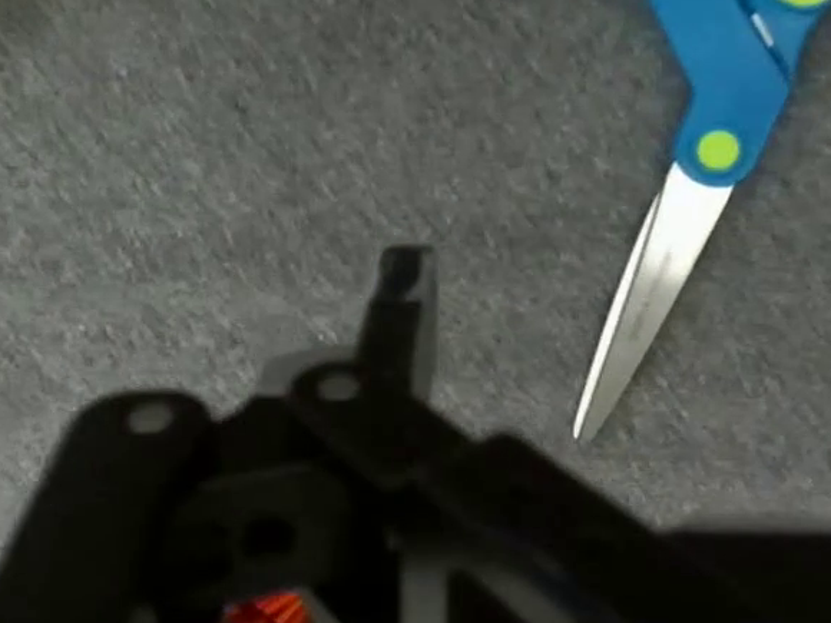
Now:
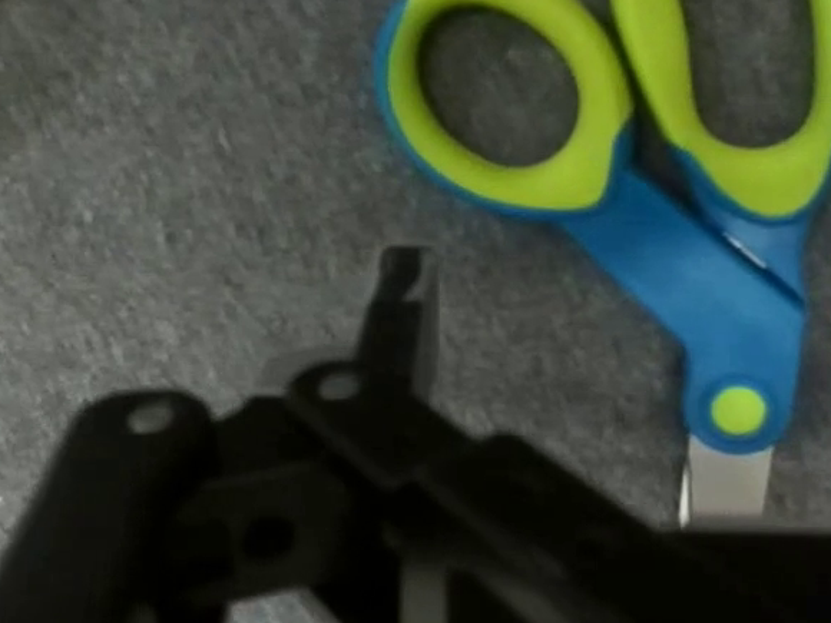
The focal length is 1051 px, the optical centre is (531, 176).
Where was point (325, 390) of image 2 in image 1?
on the gripper
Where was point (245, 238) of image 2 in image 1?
[238, 77]
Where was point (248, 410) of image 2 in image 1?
on the gripper
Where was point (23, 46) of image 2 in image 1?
out of view
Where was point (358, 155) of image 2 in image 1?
out of view
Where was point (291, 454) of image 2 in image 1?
on the gripper
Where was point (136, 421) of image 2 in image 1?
on the gripper
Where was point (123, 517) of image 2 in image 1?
on the gripper
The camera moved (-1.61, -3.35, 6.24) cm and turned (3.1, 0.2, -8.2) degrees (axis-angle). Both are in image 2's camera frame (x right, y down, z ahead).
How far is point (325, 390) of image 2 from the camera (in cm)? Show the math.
In image 1: it moves with the camera, so can't triangulate
Estimated depth ≈ 11.3 cm
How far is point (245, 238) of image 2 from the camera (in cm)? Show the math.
In image 1: (238, 77)
Lens distortion: small
Without the rotation = (238, 77) rotated by (-3.1, -0.2, 8.2) degrees = (248, 93)
Parallax in y = 93 - 238 = -145 px
Pixels from centre = 93 - 176 = -83 px
Depth = (focal length × move down - pixels from centre × move ahead) / parallax = (1051 × (-3.35) - (-83) × 6.24) / (-145) = (-3520.85 - (-517.92)) / (-145) = -3002.93 / (-145) = 20.7 cm
